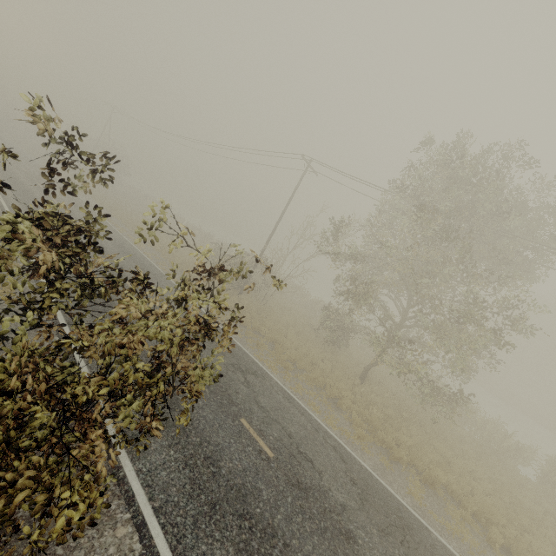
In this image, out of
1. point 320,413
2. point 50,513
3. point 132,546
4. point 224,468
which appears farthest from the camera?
point 320,413

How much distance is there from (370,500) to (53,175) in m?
11.0

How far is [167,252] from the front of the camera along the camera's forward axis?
80.2 ft

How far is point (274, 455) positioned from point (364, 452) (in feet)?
15.8

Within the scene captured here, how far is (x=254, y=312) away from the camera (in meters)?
19.8

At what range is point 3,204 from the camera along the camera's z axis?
1711cm

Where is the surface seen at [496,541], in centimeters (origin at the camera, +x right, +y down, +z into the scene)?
(737, 890, 938)

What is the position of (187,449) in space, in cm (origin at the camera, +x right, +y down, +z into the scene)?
(-232, 439, 711)

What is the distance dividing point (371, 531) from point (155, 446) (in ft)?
20.0

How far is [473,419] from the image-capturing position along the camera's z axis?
65.3 feet

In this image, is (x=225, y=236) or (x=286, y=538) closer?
(x=286, y=538)

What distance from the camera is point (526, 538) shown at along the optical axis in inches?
402

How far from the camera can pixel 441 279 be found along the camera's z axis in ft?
43.9

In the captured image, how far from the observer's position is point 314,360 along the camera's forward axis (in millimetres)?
17312

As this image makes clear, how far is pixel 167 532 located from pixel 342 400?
1031 centimetres

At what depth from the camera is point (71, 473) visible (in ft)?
11.8

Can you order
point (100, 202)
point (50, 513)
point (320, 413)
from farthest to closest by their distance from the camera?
point (100, 202), point (320, 413), point (50, 513)

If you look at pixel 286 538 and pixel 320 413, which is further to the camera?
pixel 320 413

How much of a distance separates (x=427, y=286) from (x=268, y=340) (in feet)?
30.6

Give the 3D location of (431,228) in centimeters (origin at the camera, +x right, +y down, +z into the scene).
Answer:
(670, -215, 1216)

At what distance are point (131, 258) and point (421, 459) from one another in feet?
64.6

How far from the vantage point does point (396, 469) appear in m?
10.9

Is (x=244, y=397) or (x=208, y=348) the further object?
(x=208, y=348)
